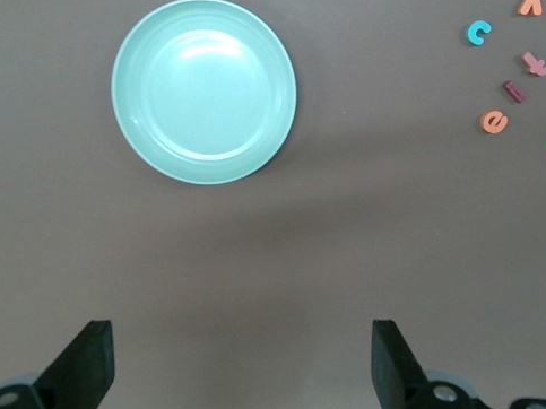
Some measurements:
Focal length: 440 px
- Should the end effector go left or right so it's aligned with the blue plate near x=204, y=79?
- From what I can see, left.
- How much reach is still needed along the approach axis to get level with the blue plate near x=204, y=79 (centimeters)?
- The blue plate near x=204, y=79 is 32.9 centimeters ahead.
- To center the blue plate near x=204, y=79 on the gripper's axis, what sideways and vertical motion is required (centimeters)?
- It's 6.4 centimeters left and 12.7 centimeters up.
